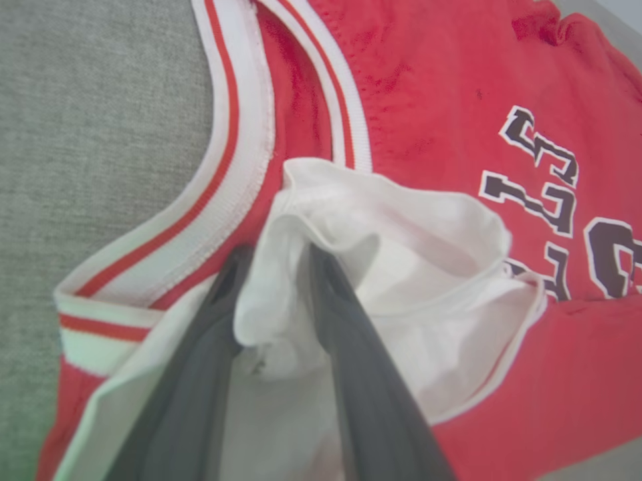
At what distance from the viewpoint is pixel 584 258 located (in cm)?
17.7

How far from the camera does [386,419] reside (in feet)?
0.192

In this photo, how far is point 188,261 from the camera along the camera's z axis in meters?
0.095

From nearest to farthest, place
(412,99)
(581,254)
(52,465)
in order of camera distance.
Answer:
(52,465) < (412,99) < (581,254)

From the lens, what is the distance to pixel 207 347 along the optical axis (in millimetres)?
67

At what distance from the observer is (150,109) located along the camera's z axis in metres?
0.099

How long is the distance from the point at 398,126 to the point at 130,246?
106 mm

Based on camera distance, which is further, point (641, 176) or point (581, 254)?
point (641, 176)

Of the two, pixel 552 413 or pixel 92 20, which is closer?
pixel 92 20

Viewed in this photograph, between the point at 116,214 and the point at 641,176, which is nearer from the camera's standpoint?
the point at 116,214

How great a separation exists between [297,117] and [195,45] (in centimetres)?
4.4

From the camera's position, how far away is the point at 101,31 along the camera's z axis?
0.319 feet

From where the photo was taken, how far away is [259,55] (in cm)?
11.5

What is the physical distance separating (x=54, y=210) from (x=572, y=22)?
32.5 centimetres

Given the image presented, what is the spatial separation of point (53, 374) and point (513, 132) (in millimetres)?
210

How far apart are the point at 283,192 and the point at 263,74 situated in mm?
45

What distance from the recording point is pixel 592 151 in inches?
8.01

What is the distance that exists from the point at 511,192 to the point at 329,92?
10.1 cm

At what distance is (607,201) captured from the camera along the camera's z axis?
0.199 m

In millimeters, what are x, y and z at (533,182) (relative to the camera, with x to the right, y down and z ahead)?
(106, -29, 170)

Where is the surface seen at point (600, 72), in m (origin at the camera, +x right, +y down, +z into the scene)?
(0.200, -0.120, 0.236)

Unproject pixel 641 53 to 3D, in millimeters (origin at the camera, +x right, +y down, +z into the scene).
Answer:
(294, -171, 297)

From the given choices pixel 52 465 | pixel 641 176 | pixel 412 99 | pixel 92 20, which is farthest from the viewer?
pixel 641 176
